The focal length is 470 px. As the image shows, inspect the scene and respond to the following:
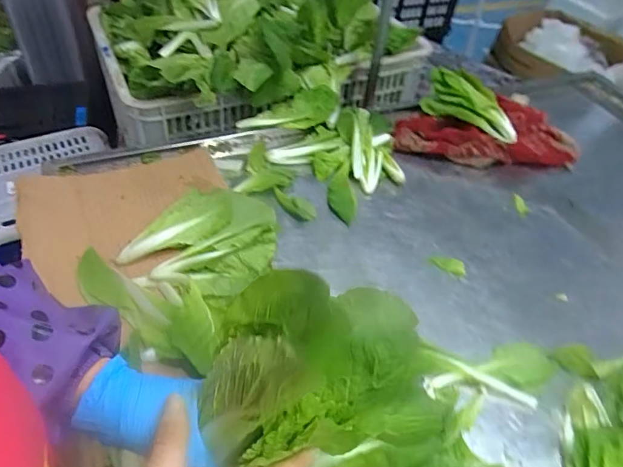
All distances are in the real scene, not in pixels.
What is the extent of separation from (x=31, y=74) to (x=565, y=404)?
149.9cm

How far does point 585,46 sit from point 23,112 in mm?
1932

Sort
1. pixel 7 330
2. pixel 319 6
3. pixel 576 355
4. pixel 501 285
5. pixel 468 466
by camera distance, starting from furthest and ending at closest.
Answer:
pixel 319 6, pixel 501 285, pixel 576 355, pixel 468 466, pixel 7 330

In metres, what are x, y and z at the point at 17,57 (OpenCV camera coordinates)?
(-0.882, -0.527, 1.356)

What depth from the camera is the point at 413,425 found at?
13.55 inches

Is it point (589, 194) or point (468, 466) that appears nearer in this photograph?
point (468, 466)

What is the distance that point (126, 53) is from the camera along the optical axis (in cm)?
81.8

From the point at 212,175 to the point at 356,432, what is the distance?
475 millimetres

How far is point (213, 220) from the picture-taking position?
2.005 ft

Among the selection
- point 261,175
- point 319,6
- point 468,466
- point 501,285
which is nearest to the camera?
point 468,466

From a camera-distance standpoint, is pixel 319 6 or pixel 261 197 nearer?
pixel 261 197

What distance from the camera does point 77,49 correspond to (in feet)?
4.012

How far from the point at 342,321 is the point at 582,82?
1.023 m

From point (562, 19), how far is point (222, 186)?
1785 millimetres

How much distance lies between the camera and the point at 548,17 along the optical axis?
6.145 ft

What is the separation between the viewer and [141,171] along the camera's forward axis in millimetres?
688

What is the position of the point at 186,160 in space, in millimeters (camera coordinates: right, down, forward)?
(-196, -114, 722)

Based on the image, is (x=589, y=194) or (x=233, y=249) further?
(x=589, y=194)

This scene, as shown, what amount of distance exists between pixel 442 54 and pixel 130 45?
0.929 m

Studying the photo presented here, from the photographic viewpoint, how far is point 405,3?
1.853 m

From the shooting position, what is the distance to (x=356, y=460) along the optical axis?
416mm

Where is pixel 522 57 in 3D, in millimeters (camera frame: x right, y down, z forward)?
(726, -606, 1668)

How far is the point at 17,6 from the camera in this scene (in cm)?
124.5
